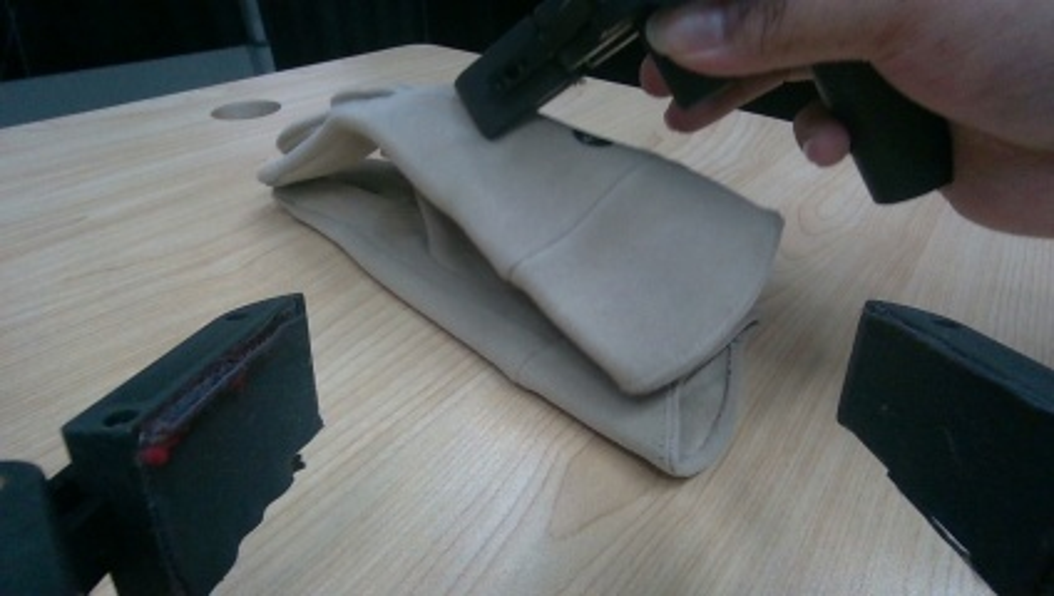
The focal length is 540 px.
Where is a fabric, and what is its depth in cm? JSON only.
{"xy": [560, 244], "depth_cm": 17.8}
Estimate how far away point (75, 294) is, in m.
0.218
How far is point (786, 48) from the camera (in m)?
0.134
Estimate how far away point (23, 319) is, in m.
0.205
